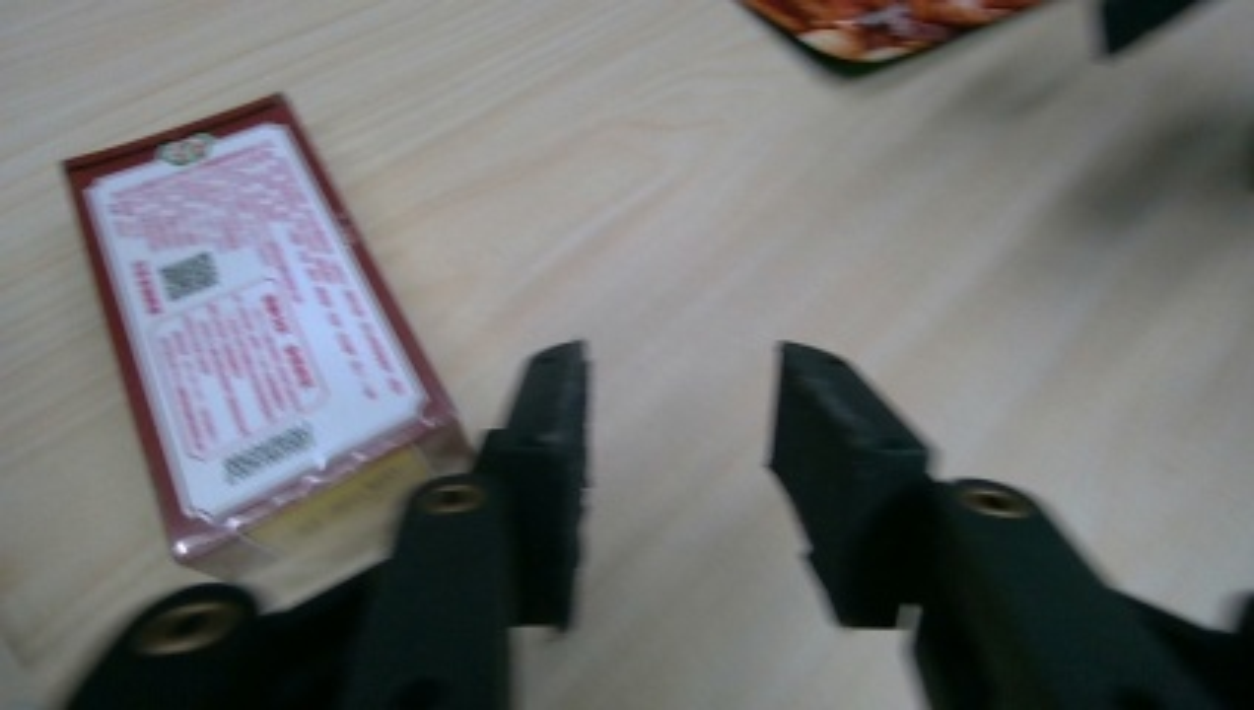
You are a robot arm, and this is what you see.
- how wide would u say the red packet at (285,389) is
In centimeters, please. Reply in plain English.
- I'd put it at 5.8 centimeters.
